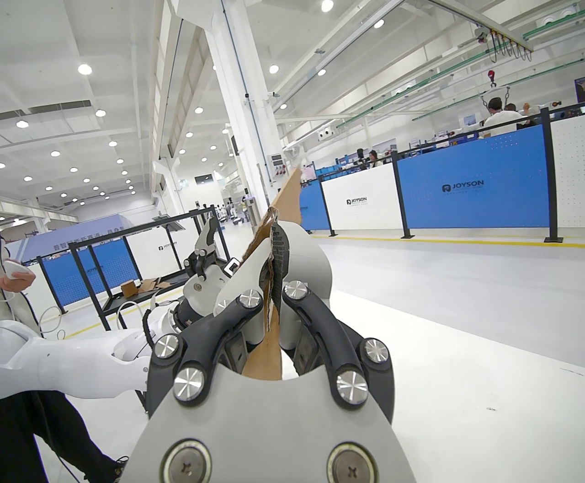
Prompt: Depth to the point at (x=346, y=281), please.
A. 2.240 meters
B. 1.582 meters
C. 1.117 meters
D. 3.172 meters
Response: A

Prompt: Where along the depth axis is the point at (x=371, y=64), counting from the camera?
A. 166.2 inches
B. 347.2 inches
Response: A

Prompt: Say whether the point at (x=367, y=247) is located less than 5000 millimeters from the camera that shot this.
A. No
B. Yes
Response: B

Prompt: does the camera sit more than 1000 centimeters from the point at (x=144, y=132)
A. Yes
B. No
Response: B

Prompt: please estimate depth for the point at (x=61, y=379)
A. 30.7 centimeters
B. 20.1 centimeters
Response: A

